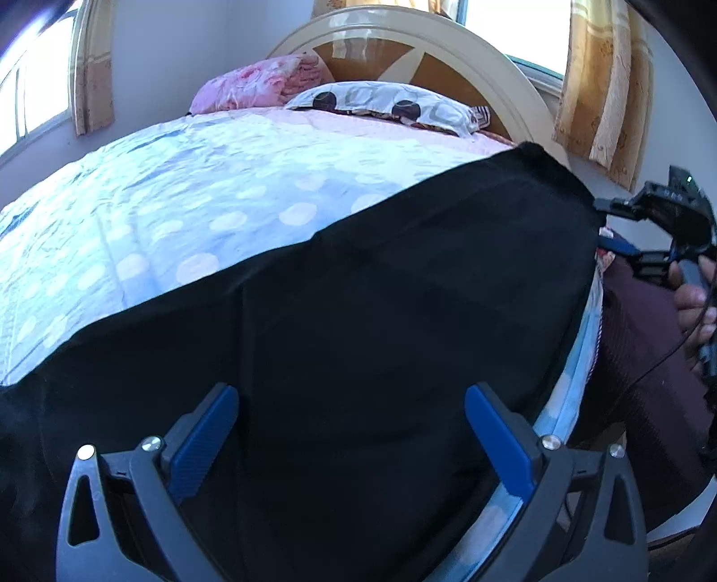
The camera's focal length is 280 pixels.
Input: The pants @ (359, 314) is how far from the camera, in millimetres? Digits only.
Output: 131
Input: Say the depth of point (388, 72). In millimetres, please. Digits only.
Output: 823
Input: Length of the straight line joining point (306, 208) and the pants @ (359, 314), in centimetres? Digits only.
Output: 12.3
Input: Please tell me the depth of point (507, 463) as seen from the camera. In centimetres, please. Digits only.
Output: 6.4
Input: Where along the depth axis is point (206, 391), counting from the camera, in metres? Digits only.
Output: 0.103
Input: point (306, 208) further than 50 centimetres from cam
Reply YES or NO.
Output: NO
